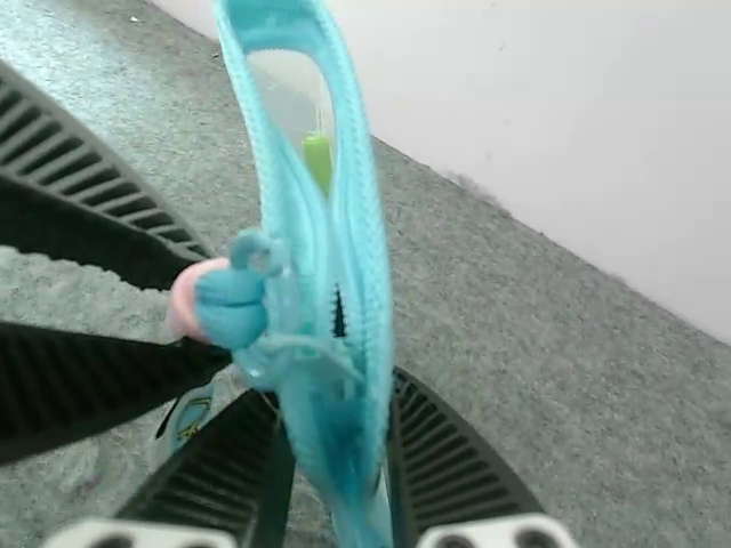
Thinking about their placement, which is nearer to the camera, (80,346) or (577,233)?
(80,346)

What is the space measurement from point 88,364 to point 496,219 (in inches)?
13.29

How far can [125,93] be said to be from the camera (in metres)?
0.38

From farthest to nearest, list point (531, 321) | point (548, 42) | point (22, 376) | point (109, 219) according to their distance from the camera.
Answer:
point (548, 42), point (531, 321), point (109, 219), point (22, 376)

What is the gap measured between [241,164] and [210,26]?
0.18m

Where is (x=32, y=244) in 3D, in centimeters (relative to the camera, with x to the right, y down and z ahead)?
(-7.1, -0.6, 10.6)

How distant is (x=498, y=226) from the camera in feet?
1.25

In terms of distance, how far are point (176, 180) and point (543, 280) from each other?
0.26 meters

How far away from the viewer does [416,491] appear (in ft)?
0.27

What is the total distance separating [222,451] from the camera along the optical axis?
9.0 cm

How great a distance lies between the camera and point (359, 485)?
0.11 m

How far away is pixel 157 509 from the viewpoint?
2.96 inches

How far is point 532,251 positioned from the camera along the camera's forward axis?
0.37m

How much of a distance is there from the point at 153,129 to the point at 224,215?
0.09 m

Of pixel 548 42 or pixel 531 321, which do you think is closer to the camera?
pixel 531 321

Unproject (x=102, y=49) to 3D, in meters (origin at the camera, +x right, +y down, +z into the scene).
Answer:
(-0.212, -0.175, 0.401)

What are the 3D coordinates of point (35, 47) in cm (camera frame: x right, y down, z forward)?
(-25.5, -17.1, 38.6)

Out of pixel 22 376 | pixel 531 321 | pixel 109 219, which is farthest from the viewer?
pixel 531 321

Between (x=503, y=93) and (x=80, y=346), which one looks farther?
(x=503, y=93)

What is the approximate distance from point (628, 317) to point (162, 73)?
0.39 meters

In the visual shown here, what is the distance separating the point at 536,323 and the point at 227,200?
0.705 ft

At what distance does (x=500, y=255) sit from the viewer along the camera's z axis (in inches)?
14.31

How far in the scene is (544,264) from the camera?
367mm
